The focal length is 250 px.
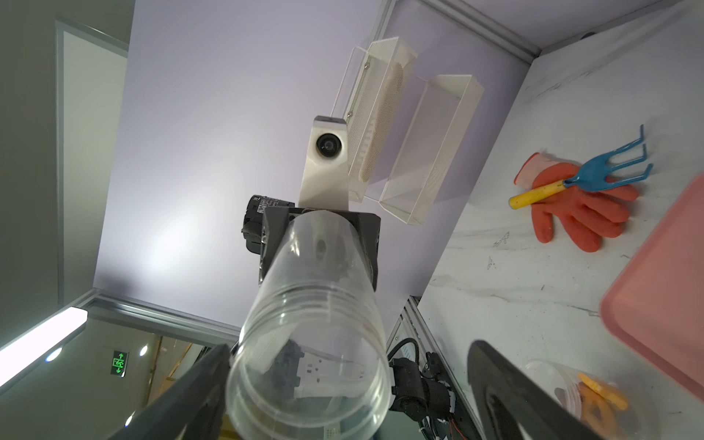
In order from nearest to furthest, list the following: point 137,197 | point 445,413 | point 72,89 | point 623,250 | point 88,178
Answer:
point 623,250
point 445,413
point 137,197
point 72,89
point 88,178

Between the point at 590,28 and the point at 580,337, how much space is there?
562mm

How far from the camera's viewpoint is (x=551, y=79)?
0.547 meters

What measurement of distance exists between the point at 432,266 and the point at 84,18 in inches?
47.16

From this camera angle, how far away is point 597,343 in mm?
334

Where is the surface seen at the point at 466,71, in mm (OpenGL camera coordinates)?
(313, 351, -650)

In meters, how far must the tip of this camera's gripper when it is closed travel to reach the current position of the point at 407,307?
0.794

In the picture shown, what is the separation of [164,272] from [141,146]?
13.35 inches

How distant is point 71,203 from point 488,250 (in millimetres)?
1283

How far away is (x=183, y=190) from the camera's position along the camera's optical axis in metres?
0.676

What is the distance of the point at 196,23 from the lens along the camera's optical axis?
57.7 centimetres

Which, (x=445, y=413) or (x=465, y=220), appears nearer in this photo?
(x=445, y=413)

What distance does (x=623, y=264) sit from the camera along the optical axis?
13.07 inches

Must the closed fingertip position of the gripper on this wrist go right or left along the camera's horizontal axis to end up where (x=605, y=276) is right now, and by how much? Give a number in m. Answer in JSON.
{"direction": "right", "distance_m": 0.363}

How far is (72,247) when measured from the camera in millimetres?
883

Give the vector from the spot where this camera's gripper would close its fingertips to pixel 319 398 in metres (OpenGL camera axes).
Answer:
(-0.010, -0.008, 0.010)

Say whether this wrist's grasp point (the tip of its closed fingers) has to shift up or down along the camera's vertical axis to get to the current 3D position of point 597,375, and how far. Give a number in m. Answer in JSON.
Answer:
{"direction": "down", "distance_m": 0.146}

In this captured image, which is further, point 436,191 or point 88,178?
point 88,178

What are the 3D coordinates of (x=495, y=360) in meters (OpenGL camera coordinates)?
(0.048, -0.044, -0.080)

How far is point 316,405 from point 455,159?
73.5cm

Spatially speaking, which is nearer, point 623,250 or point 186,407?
point 186,407

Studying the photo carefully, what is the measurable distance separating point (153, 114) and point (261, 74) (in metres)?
0.289

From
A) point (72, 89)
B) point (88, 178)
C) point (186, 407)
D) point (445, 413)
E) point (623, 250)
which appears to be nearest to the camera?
point (186, 407)

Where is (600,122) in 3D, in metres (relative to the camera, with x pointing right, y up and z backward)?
(0.430, 0.145, -0.418)

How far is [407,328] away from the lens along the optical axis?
0.786 metres

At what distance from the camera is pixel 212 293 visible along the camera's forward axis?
0.765 meters

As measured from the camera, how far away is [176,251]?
28.33 inches
